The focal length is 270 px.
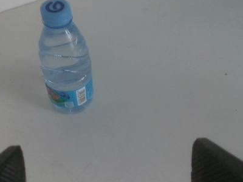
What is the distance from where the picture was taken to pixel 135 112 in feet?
1.29

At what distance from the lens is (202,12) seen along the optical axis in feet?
1.78

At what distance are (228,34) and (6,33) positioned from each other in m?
0.40

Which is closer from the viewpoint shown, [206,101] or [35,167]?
[35,167]

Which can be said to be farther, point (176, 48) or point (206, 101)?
point (176, 48)

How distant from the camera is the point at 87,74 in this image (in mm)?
342

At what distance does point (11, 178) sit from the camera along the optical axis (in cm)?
9.8

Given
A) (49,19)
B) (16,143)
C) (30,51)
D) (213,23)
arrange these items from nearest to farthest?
(49,19) < (16,143) < (30,51) < (213,23)

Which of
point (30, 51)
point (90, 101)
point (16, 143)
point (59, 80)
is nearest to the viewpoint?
point (59, 80)

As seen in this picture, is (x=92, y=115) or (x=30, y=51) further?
(x=30, y=51)

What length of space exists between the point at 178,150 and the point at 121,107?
9.7cm

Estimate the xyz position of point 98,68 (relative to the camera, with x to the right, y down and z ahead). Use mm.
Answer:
(-38, -37, 446)

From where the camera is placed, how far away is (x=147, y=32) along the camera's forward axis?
1.656 feet

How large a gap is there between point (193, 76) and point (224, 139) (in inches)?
4.42

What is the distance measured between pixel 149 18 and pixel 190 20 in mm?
75

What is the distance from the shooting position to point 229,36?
1.640 ft

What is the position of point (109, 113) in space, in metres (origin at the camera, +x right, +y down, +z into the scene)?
(-0.017, 0.032, 0.390)

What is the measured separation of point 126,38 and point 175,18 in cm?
11.0

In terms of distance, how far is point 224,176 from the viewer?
0.306 ft

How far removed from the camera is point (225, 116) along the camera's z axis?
390mm

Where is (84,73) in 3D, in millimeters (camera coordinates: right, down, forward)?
(-46, -21, 335)

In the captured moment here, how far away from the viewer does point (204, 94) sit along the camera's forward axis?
1.362 ft

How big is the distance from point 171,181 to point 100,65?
0.21m
